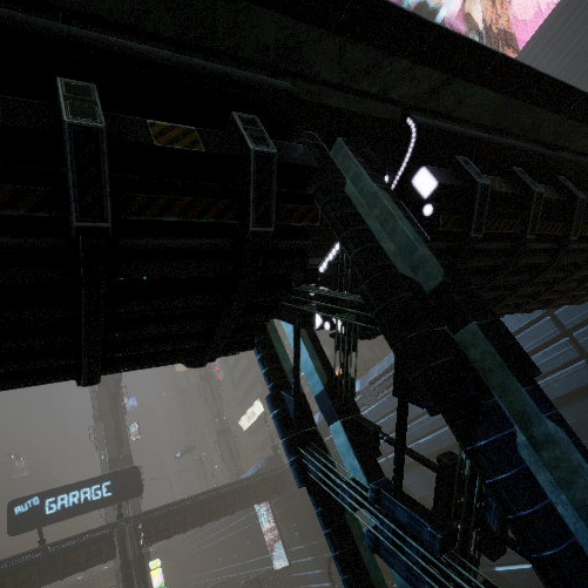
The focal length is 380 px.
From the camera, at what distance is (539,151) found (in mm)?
6570

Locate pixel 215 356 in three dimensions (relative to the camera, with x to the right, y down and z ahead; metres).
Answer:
(-0.98, 0.77, 4.49)

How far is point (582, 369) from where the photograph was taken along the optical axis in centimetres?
1402

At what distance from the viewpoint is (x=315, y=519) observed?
28692 millimetres

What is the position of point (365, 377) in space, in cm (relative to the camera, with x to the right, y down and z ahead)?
(457, 555, 2469)

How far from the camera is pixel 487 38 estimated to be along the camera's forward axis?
4680cm

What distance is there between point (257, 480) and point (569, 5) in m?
37.8

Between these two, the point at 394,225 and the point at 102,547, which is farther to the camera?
the point at 102,547

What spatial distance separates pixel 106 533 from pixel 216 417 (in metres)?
29.8

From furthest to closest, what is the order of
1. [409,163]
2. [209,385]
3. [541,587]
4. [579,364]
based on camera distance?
[209,385]
[541,587]
[579,364]
[409,163]

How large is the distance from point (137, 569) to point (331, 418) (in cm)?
2974

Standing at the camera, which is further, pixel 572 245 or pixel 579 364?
pixel 579 364

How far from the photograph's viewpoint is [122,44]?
301cm

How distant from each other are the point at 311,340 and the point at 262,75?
150 inches

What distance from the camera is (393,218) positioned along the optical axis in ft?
14.7

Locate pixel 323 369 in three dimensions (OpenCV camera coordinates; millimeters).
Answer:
(441, 1221, 5974)

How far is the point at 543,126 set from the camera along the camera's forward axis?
6962 mm

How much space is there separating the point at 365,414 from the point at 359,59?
21.8m

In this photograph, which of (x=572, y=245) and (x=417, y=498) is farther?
(x=417, y=498)

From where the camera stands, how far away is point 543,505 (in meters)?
2.69

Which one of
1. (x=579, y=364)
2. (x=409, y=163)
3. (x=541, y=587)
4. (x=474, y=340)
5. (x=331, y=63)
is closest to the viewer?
(x=474, y=340)

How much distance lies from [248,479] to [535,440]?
31.9 m

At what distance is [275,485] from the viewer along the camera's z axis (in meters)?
30.9
